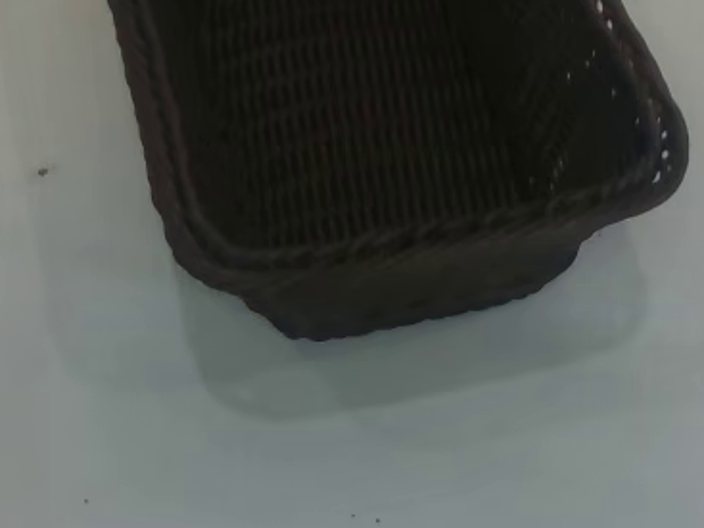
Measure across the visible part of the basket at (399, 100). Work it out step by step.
True span ≈ 18.8 cm
Edges: (141, 135), (635, 31)
Span in pixels = √((635 - 141)² + (135 - 31)²) = 505 px
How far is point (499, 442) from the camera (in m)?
0.475
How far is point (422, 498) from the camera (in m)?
0.463
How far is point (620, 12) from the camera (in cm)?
44.6
